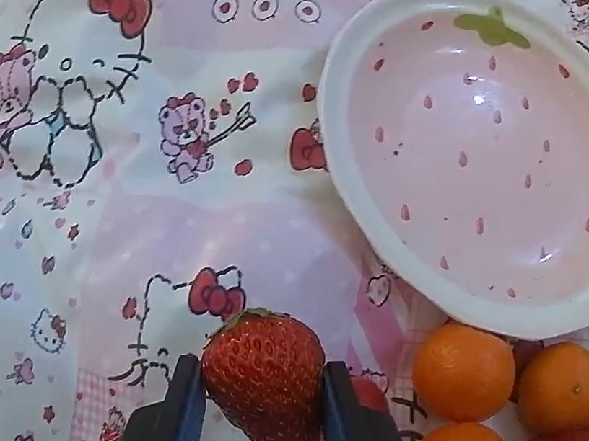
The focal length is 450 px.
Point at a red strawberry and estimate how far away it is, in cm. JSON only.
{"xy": [266, 387], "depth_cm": 10.6}
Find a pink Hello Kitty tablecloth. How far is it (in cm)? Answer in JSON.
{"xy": [84, 101], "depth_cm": 20.9}
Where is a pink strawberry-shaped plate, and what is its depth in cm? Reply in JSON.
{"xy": [489, 158], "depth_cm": 21.2}
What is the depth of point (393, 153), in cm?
21.1
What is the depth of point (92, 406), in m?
0.175
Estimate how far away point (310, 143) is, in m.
0.206
